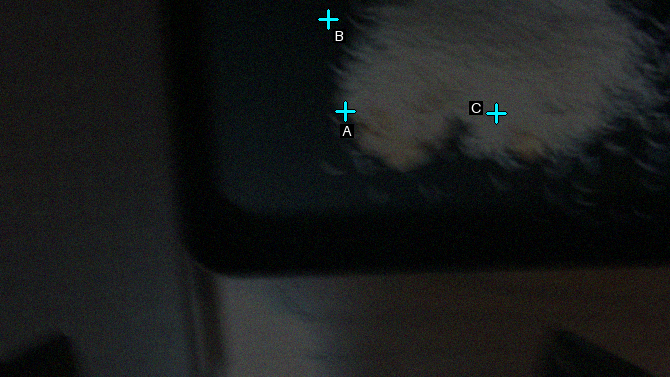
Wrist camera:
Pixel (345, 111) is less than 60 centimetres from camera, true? Yep.
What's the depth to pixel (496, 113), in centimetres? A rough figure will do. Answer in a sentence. Pixel (496, 113) sits about 26 centimetres away.
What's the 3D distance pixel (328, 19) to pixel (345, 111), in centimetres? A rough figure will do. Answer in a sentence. It comes to 5 centimetres.
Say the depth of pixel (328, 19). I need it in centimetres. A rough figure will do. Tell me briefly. Roughly 25 centimetres.
